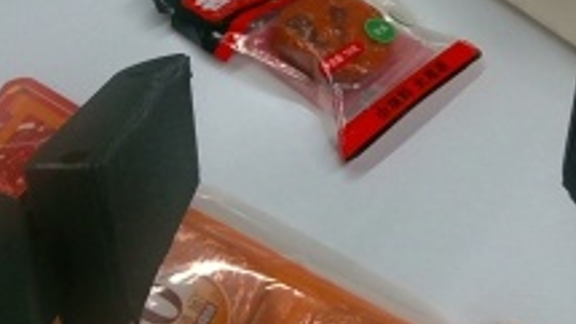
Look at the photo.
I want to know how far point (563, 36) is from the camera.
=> About 31.7 cm from the camera.
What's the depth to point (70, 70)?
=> Maybe 29.5 cm.
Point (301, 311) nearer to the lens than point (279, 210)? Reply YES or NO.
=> YES.
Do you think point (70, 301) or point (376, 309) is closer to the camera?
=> Point (70, 301) is the nearer one.
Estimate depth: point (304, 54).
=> That's 28.2 cm.
